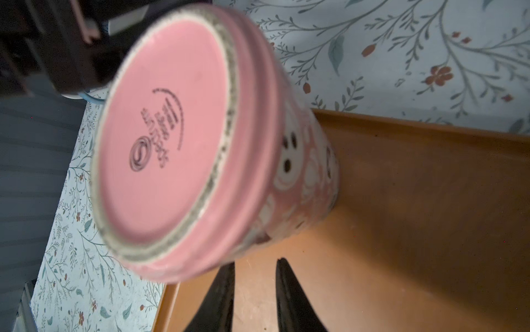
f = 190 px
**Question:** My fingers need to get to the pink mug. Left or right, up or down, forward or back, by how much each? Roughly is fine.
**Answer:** left: 0 in, up: 3 in and back: 1 in

